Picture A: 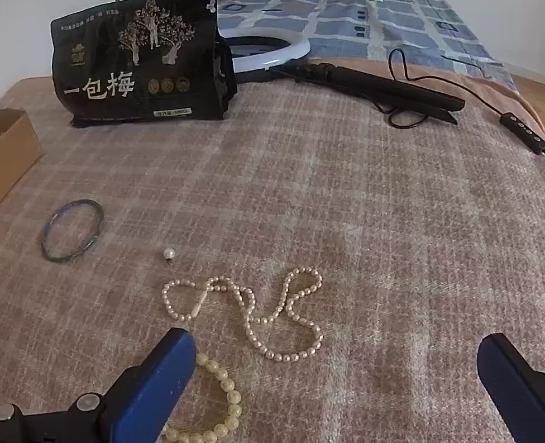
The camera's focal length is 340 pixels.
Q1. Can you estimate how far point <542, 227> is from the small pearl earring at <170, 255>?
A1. 30.5 cm.

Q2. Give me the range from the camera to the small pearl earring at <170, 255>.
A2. 24.2 cm.

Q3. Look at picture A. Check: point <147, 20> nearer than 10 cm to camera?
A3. No.

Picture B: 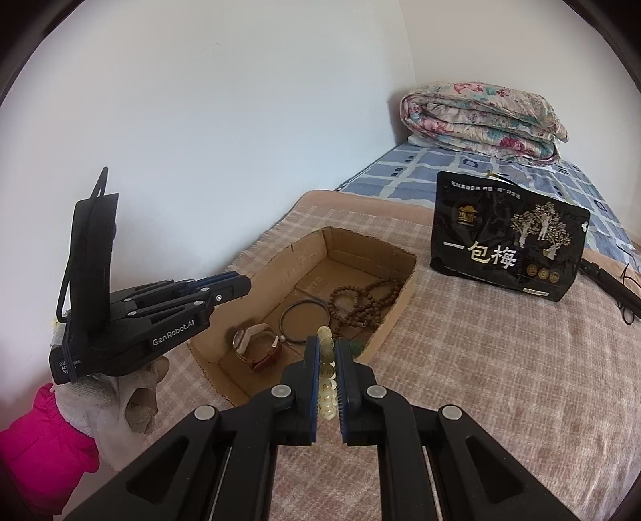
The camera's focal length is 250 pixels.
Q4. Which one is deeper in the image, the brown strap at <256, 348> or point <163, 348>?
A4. The brown strap at <256, 348>.

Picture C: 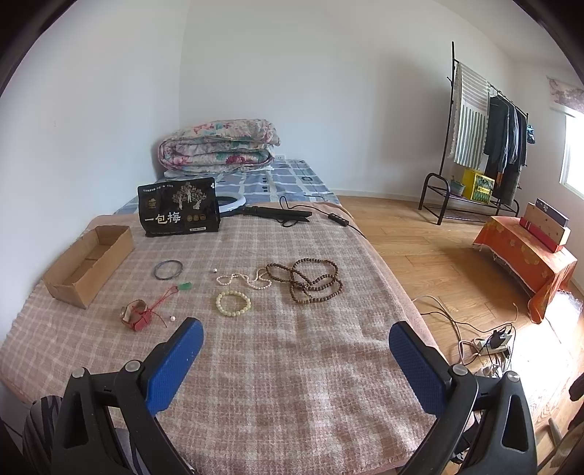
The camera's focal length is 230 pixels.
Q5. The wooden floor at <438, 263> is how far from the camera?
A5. 110.7 cm.

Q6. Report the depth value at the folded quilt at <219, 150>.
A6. 118.3 cm.

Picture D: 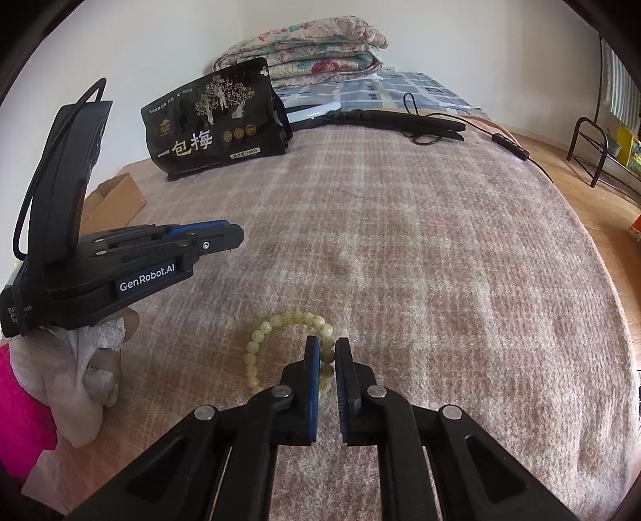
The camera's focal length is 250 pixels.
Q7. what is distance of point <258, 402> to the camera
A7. 6.9 cm.

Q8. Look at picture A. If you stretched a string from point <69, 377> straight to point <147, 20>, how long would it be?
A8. 33.4 cm.

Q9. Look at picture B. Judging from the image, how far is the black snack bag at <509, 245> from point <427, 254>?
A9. 14.4 cm.

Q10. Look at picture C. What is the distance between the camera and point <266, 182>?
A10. 109.7 cm.

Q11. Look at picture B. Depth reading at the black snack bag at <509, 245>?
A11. 26.1 cm.

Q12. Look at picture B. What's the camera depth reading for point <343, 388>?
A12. 7.9 cm.

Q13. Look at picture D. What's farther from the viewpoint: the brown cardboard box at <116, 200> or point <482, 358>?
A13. The brown cardboard box at <116, 200>.

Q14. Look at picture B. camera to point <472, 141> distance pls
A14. 75.6 cm.

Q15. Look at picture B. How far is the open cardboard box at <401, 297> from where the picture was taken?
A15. 25.5 cm.

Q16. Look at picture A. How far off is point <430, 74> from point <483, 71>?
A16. 17.2 cm.

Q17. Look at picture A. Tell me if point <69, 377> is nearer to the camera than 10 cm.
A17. No.

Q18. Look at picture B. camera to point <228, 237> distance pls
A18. 45.6 cm.

